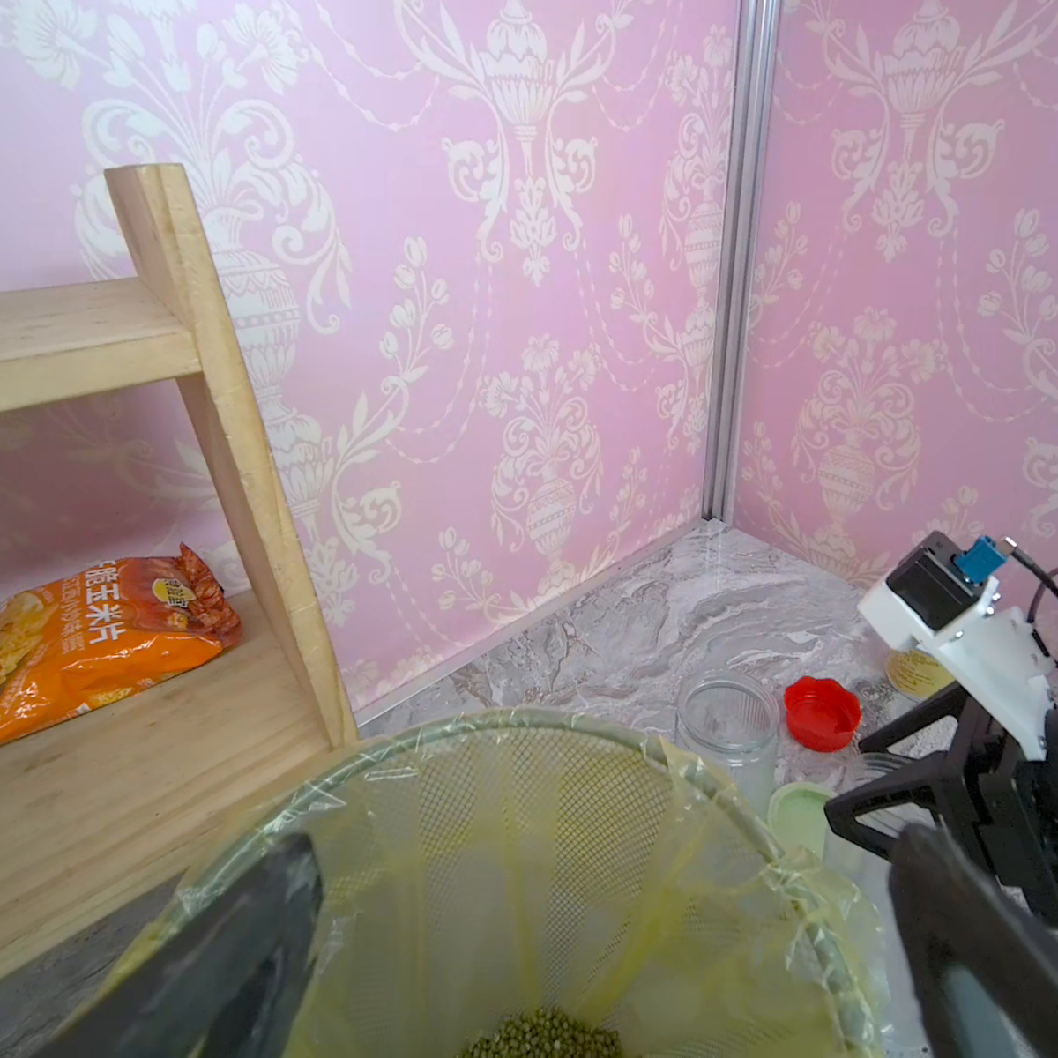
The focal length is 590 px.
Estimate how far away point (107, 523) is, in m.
0.451
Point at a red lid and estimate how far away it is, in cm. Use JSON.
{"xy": [822, 707], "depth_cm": 60.8}
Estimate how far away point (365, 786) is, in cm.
25.3
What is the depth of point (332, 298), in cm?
50.6
